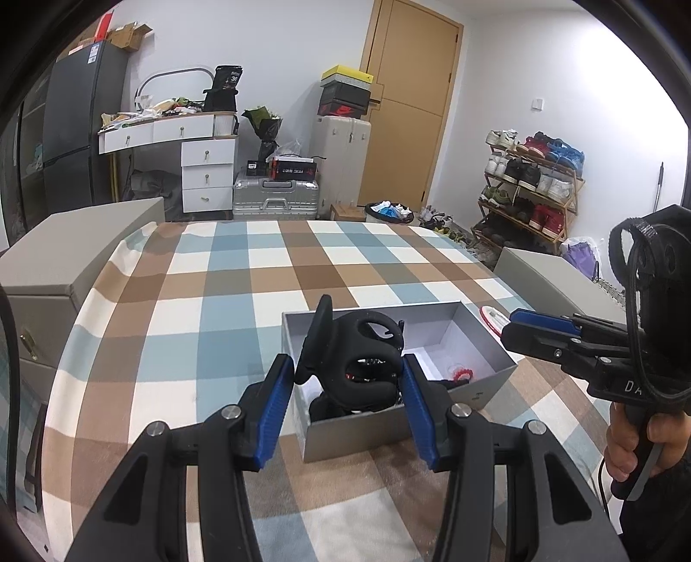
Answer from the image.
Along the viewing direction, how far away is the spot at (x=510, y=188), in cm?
140.2 cm

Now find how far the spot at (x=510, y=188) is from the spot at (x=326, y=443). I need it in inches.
72.5 in

